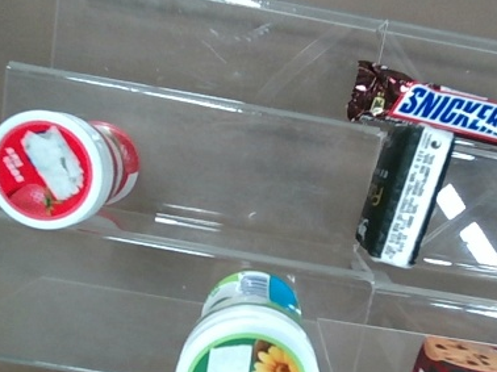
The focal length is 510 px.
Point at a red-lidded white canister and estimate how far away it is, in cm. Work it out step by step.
Position in the image: (54, 166)
Edge pixels: (61, 113), (61, 226)
Span in pixels = 226 - 113 = 113 px
True span ≈ 5.1 cm
Depth = focal length * true span / span in pixels = 510 * 5.1 / 113 = 23.0 cm
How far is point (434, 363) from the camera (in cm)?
24.5
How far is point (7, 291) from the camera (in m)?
0.271
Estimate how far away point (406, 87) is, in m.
0.351
